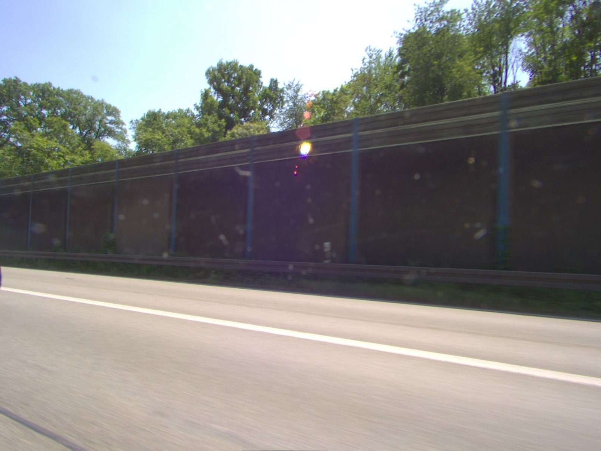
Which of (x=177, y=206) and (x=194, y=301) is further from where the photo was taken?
(x=177, y=206)

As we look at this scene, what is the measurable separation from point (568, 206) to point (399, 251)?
4.03 meters

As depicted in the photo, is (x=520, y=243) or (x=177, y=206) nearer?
(x=520, y=243)

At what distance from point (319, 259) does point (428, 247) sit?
3370mm

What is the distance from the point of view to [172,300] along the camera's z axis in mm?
8547

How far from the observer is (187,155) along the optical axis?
15255 mm

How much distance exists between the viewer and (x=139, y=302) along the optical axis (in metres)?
8.27

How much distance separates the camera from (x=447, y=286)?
9364 millimetres

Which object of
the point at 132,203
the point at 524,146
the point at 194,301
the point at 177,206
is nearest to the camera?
the point at 194,301

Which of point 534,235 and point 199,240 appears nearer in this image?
point 534,235

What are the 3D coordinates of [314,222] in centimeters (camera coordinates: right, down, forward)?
(44, -10, 1219)

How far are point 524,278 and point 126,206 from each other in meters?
15.7

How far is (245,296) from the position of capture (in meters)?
9.11

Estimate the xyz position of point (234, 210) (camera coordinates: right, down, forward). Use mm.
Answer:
(-2508, -557, 13817)

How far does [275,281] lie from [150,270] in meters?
6.05

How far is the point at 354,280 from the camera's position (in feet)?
34.5

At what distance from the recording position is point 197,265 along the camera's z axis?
41.6 feet

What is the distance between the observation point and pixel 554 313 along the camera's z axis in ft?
24.9

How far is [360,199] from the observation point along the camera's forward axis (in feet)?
37.7

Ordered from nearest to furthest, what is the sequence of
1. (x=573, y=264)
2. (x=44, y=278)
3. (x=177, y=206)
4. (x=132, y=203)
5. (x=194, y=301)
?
(x=194, y=301)
(x=573, y=264)
(x=44, y=278)
(x=177, y=206)
(x=132, y=203)

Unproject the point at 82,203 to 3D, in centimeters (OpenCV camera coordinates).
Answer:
(-1130, -111, 1847)

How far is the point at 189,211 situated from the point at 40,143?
40.0m

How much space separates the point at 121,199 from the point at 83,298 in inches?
375
